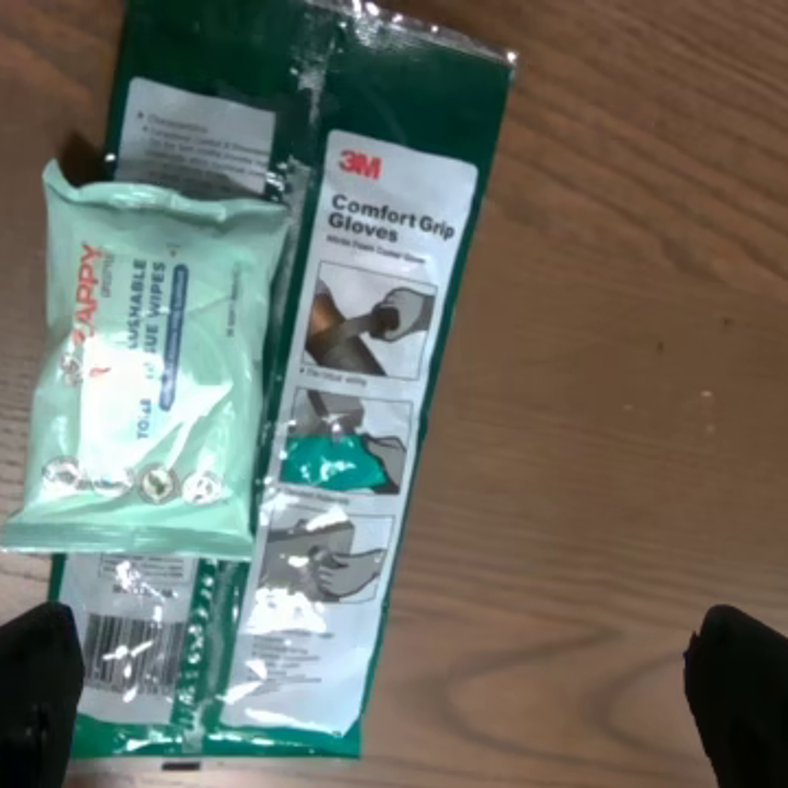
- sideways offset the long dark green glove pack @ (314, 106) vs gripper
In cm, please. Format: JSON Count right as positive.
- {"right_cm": -2.4}
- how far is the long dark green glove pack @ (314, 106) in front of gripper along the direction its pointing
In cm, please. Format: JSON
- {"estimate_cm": 19.9}
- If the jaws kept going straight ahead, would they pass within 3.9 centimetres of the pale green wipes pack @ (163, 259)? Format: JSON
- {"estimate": false}
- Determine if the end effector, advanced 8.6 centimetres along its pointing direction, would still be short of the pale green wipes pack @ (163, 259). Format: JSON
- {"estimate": true}
